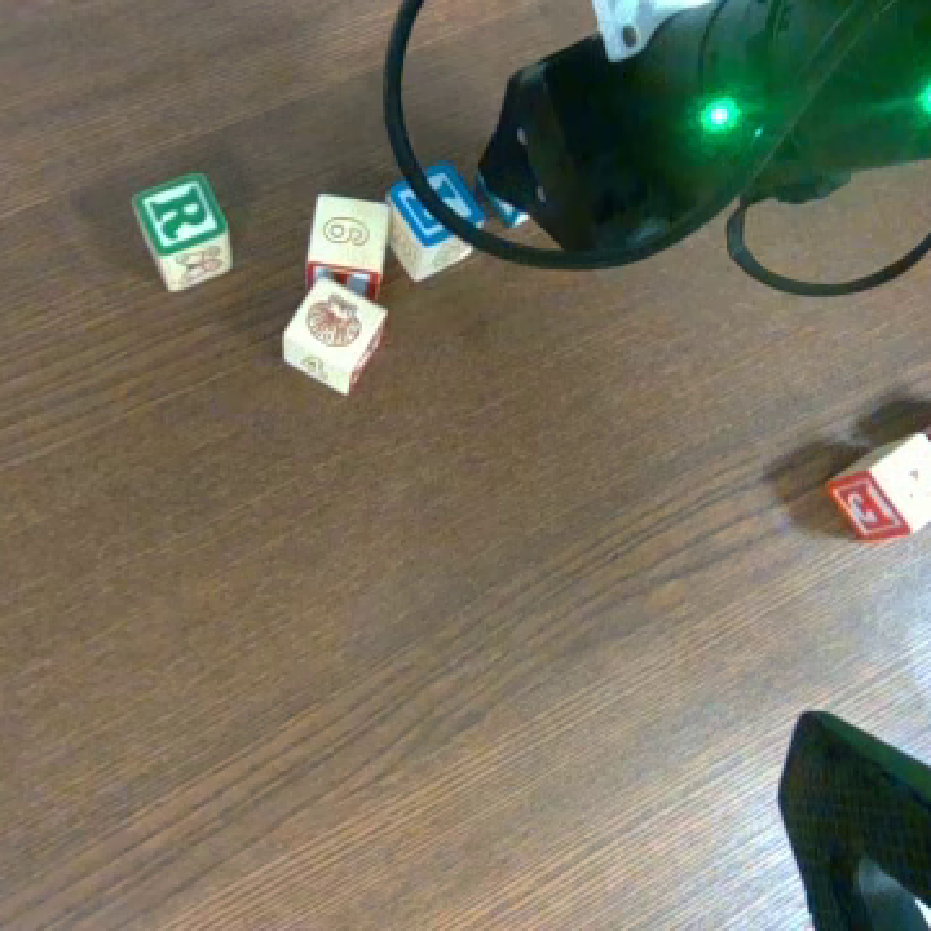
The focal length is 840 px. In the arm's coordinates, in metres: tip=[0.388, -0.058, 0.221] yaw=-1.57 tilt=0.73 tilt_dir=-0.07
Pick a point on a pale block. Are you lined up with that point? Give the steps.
Pale block: at (337, 327)
Spot straight below the gripper: (333, 718)
Offset right in the image ≈ -0.003 m
Offset up in the image ≈ 0.145 m
Image right, in the arm's axes = (cos(yaw), sin(yaw)) = (cos(-1.57), sin(-1.57)) = (0.001, -1.000)
Image up, in the arm's axes = (-sin(yaw), cos(yaw)) = (1.000, 0.001)
Move = offset right · image right + offset up · image up = -0.003 · (0.001, -1.000) + 0.145 · (1.000, 0.001) = (0.145, 0.003) m
New position = tip + move = (0.388, -0.058) + (0.145, 0.003) = (0.533, -0.055) m
Length of the move = √(0.145² + 0.003²) = 0.145 m
Lined up (within 0.02 m)? 0.145 ≥ 0.02, so no
